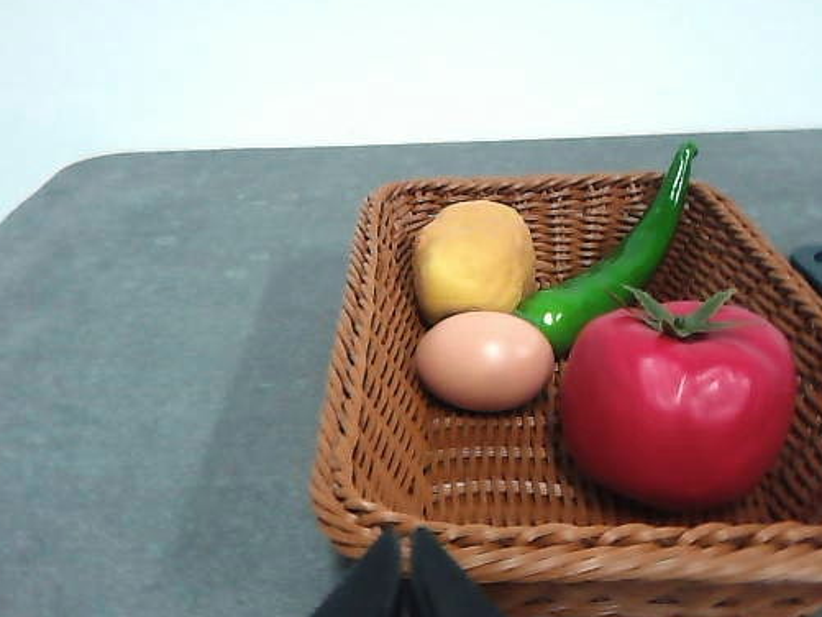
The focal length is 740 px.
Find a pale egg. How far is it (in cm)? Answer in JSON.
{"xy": [484, 360], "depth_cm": 30.7}
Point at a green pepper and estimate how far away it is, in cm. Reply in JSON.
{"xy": [616, 271], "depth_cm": 37.7}
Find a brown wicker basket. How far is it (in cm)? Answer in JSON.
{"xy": [379, 471], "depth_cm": 25.6}
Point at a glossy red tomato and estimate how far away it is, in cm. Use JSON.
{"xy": [676, 401], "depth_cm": 23.7}
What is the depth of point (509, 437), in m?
0.316
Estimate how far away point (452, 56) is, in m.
0.674
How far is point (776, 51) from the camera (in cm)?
68.5
